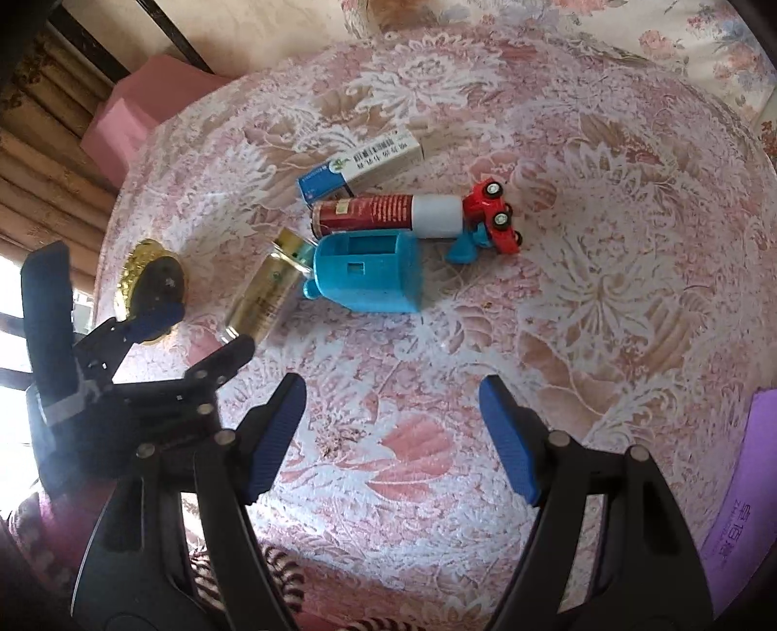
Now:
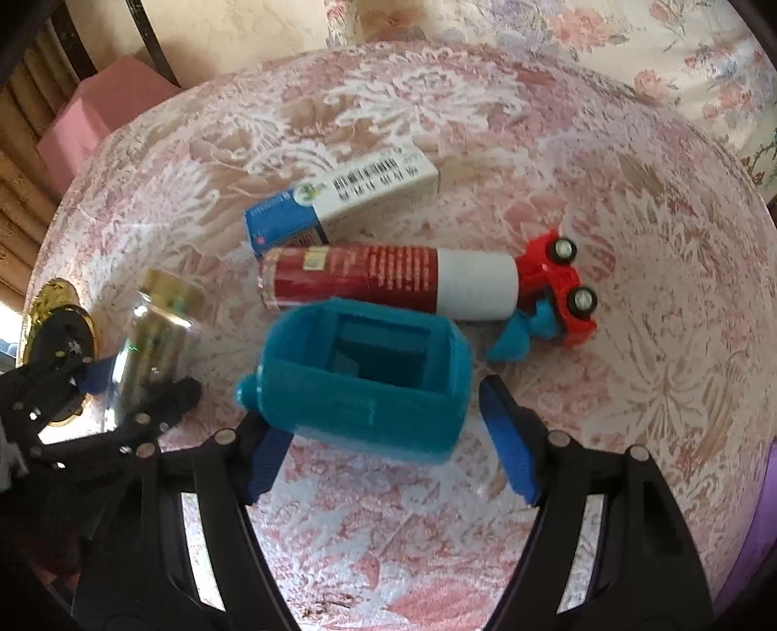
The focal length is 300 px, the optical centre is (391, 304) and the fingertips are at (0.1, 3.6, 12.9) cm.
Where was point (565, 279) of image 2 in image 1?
[494, 208]
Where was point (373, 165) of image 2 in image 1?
[378, 143]
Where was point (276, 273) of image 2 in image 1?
[319, 216]
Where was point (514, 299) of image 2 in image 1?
[461, 223]
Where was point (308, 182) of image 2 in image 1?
[338, 157]
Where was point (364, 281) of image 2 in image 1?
[370, 218]
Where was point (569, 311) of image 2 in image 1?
[493, 226]
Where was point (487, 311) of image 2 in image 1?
[443, 230]
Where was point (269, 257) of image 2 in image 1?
[315, 207]
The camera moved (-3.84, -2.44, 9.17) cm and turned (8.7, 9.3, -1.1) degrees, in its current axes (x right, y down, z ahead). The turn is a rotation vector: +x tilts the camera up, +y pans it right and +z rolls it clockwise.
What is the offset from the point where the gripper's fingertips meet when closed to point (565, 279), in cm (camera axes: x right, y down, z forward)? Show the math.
Match in image 1: (494, 208)
Lens distortion: too large to triangulate
Depth by eye ~ 11.6 cm
Right of the camera ~ 7.7 cm
Down from the camera ~ -1.1 cm
From the fingertips = (right, down, depth) - fingertips = (7.7, -1.1, 11.6) - (0.1, 3.6, 12.9) = (7.6, -4.7, -1.3) cm
Between the fingers? no
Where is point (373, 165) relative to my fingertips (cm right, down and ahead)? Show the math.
Match in image 1: (378, 143)
Lens distortion: large, but it has little effect on this depth
Corrected for the turn = (378, 143) rotated by (-8.7, -9.3, 1.1) degrees = (333, 195)
Parallax in x = 333 - 373 = -40 px
Pixels from centre = 333 - 391 = -58 px
Depth = (focal length * move right - pixels from centre * move ahead) / parallax = (300 * (-3.84) - (-58) * 9.17) / (-40) = (-1152 - (-531.86)) / (-40) = -620.14 / (-40) = 15.5 cm
Right of the camera ~ -1.0 cm
Down from the camera ~ -7.8 cm
From the fingertips = (right, down, depth) - fingertips = (-1.0, -7.8, 15.5) - (0.1, 3.6, 12.9) = (-1.1, -11.4, 2.6) cm
Between the fingers? no
